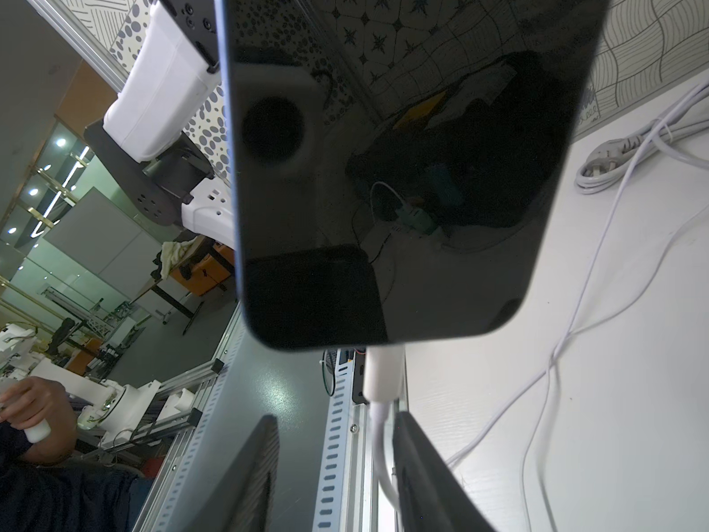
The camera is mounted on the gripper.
Q1. Which is at a greater distance from the camera, pixel x=462, y=505 or pixel x=506, y=445?
A1. Pixel x=506, y=445 is farther.

Q2. Which is at a greater distance from the camera, pixel x=655, y=369 or pixel x=157, y=55?
A2. Pixel x=655, y=369 is farther.

Q3. Which is at a greater distance from the camera, pixel x=96, y=17 or pixel x=576, y=327?
A3. Pixel x=96, y=17 is farther.

Q4. Depth to pixel x=464, y=457, please.
A4. Roughly 31.0 cm from the viewpoint.

Q5. Compute the norm of the vector from pixel x=462, y=505 to pixel x=506, y=445.
A5. ~28.0 cm

